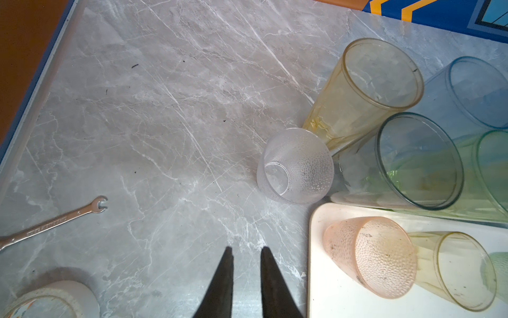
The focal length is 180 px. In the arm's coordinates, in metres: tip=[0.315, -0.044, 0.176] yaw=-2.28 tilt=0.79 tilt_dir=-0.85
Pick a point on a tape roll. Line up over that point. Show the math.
Tape roll: pixel (69, 292)
Going straight down, the gripper lands at: (229, 233)
Offset right in the picture ~ -0.173 m
Offset up in the picture ~ -0.051 m
Picture right, in the arm's axes = (cos(yaw), sin(yaw)) = (cos(-2.28), sin(-2.28)) = (-0.651, -0.759)
Picture up, in the arm's axes = (-sin(yaw), cos(yaw)) = (0.759, -0.651)
Move = offset right * picture right + offset up * picture up = -0.173 * (-0.651, -0.759) + (-0.051) * (0.759, -0.651) = (0.074, 0.165) m
Goal = tip + move = (0.315, -0.044) + (0.074, 0.165) = (0.389, 0.121) m
Distance to move = sqrt(0.074**2 + 0.165**2) = 0.181 m
Lined up before moving (within 0.02 m)? 0.181 >= 0.02, so no
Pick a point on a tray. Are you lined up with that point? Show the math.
Tray: pixel (337, 296)
Going straight down, the gripper lands at: (229, 233)
Offset right in the picture ~ 0.149 m
Offset up in the picture ~ -0.078 m
Picture right, in the arm's axes = (cos(yaw), sin(yaw)) = (cos(-2.28), sin(-2.28)) = (-0.651, -0.759)
Picture up, in the arm's axes = (-sin(yaw), cos(yaw)) = (0.759, -0.651)
Move = offset right * picture right + offset up * picture up = 0.149 * (-0.651, -0.759) + (-0.078) * (0.759, -0.651) = (-0.156, -0.062) m
Goal = tip + move = (0.315, -0.044) + (-0.156, -0.062) = (0.159, -0.106) m
Distance to move = sqrt((-0.156)**2 + (-0.062)**2) = 0.168 m
Lined up (within 0.02 m)? 0.168 >= 0.02, so no
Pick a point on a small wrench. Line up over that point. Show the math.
Small wrench: pixel (94, 208)
Going straight down, the gripper lands at: (229, 233)
Offset right in the picture ~ -0.178 m
Offset up in the picture ~ 0.032 m
Picture right, in the arm's axes = (cos(yaw), sin(yaw)) = (cos(-2.28), sin(-2.28)) = (-0.651, -0.759)
Picture up, in the arm's axes = (-sin(yaw), cos(yaw)) = (0.759, -0.651)
Move = offset right * picture right + offset up * picture up = -0.178 * (-0.651, -0.759) + 0.032 * (0.759, -0.651) = (0.140, 0.114) m
Goal = tip + move = (0.315, -0.044) + (0.140, 0.114) = (0.455, 0.070) m
Distance to move = sqrt(0.140**2 + 0.114**2) = 0.181 m
Lined up before moving (within 0.02 m)? 0.181 >= 0.02, so no
